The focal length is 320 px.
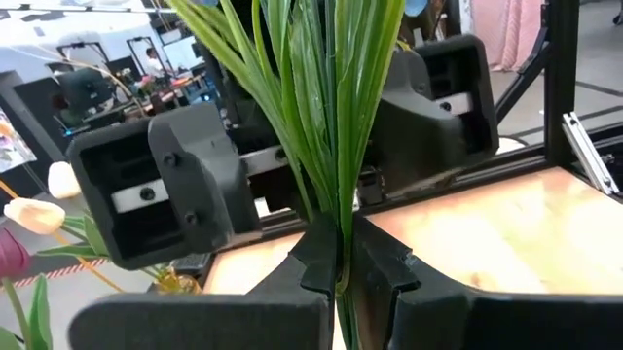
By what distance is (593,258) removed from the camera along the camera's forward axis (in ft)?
1.381

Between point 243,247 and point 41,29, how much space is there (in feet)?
17.245

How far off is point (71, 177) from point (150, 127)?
1.175 feet

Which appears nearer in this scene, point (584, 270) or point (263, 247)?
point (584, 270)

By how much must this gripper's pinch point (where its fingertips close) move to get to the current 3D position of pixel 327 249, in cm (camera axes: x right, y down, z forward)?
(-0.7, -0.2, -3.3)

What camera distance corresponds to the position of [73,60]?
4.257 metres

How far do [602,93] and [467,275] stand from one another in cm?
311.4

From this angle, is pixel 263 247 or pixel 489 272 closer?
pixel 489 272

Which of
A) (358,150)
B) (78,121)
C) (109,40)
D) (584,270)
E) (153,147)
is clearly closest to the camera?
(358,150)

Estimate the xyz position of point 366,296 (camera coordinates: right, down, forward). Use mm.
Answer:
(14, 31, 82)

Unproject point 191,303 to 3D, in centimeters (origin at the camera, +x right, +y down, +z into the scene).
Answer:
(-1.3, 1.4, 3.4)

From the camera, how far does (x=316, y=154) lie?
0.103 m

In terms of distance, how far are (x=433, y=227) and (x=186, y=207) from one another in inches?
20.51

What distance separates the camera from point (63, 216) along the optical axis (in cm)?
32.7

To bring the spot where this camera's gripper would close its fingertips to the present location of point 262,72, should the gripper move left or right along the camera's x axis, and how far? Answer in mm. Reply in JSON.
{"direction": "left", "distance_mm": 27}

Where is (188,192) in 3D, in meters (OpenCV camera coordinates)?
(-0.050, 0.006, 0.125)

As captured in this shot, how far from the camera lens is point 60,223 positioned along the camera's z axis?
0.322m

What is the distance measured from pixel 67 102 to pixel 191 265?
4.040 m

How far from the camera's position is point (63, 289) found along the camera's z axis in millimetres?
2418

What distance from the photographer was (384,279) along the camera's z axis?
0.218 ft

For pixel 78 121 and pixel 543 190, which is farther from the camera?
pixel 78 121

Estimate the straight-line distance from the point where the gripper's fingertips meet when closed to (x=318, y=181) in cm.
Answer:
2.1

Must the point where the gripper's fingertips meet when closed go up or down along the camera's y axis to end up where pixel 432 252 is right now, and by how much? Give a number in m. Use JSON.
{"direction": "down", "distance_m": 0.103}

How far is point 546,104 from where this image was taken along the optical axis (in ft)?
1.883

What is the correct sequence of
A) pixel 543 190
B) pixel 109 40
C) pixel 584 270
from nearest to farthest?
pixel 584 270 → pixel 543 190 → pixel 109 40

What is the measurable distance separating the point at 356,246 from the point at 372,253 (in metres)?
0.012

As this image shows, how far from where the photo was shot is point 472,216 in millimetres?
564
